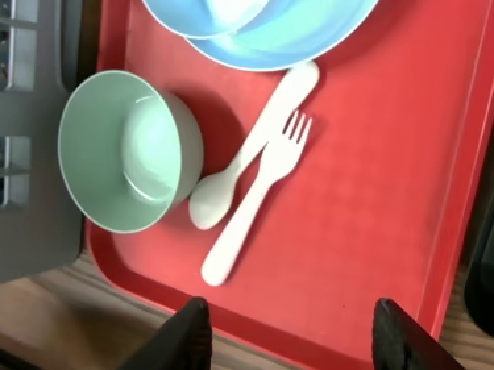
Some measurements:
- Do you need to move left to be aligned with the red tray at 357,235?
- no
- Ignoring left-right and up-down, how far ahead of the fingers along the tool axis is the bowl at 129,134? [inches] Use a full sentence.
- Along the gripper's pointing direction, the bowl at 129,134 lies ahead of the fingertips by 10.4 in.
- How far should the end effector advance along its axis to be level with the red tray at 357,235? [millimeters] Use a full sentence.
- Ignoring sideways offset, the red tray at 357,235 is ahead of the fingertips along the gripper's pointing direction by 173 mm.
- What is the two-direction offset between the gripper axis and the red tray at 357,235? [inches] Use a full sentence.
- The sideways and vertical offset from the gripper's axis to the red tray at 357,235 is 1.7 in right and 3.8 in down.
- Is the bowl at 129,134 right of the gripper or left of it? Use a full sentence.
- To center on the bowl at 129,134, the arm must translate left.
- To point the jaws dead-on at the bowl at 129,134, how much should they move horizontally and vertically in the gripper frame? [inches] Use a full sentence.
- Aligning the claw with the bowl at 129,134 in the gripper frame takes 5.4 in left and 2.3 in down.
